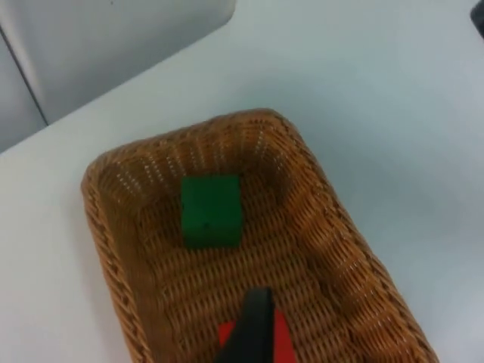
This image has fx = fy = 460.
Moving the green cube at pixel (x=210, y=209) over to the basket at pixel (x=339, y=249) requires a horizontal shift in the frame to the right.
Toward the red cube at pixel (x=282, y=340), the green cube at pixel (x=210, y=209) must move in the image in this vertical direction: down.
Looking at the image, the red cube at pixel (x=282, y=340) is positioned relative to the basket at pixel (x=339, y=249) in this vertical direction: down.
